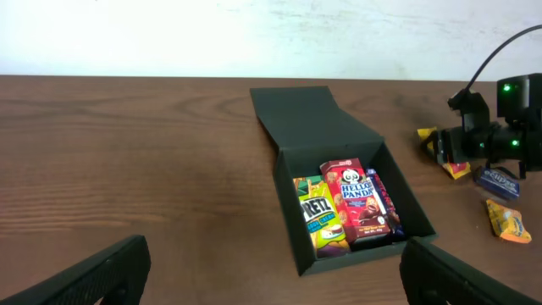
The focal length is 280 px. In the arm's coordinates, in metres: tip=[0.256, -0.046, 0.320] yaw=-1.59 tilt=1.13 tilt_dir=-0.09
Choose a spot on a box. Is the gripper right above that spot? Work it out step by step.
Box: at (315, 132)
Spot straight below the gripper: below the image
Offset right in the image ≈ 0.123 m
Offset up in the image ≈ 0.315 m
Image right, in the arm's axes = (cos(yaw), sin(yaw)) = (cos(-1.59), sin(-1.59)) = (-0.019, -1.000)
Image up, in the arm's axes = (-sin(yaw), cos(yaw)) = (1.000, -0.019)
Move = offset right × image right + offset up × image up = 0.123 × (-0.019, -1.000) + 0.315 × (1.000, -0.019) = (0.313, -0.129) m
New position = tip + move = (0.256, -0.046) + (0.313, -0.129) = (0.569, -0.175) m
Length of the move = √(0.313² + (-0.129)²) = 0.339 m
Lined up (within 0.02 m)? 0.339 ≥ 0.02, so no
